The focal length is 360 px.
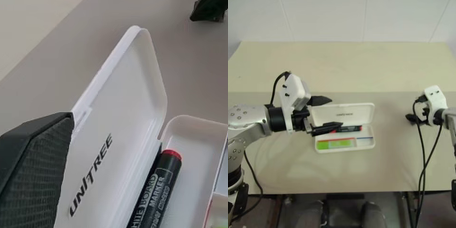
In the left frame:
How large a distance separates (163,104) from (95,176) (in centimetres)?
8.8

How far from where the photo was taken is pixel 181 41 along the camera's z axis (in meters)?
0.330

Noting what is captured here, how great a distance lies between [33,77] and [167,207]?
0.540 feet

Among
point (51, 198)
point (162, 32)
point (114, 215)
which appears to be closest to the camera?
point (51, 198)

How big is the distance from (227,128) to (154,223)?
0.290ft

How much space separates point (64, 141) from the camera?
0.316 ft

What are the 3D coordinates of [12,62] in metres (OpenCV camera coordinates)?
(-0.090, -0.047, 0.337)

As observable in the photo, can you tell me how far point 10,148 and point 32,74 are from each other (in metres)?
0.255

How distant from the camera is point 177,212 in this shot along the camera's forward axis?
231mm

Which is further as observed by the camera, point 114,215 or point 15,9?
point 15,9

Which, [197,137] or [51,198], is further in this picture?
[197,137]

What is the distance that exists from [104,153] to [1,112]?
5.13 inches

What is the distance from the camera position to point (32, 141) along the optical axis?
0.077 meters

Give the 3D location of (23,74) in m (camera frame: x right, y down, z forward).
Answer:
(-0.078, -0.035, 0.324)

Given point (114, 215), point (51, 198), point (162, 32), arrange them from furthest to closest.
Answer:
point (162, 32) > point (114, 215) > point (51, 198)

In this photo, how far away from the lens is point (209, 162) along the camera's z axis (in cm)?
24.7

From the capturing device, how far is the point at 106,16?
1.211 feet

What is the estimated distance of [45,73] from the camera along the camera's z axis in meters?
0.322

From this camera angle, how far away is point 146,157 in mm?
240

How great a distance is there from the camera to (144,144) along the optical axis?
239 mm

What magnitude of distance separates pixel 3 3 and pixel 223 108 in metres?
0.271

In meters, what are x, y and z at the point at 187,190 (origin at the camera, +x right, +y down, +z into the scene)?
(0.050, 0.052, 0.238)
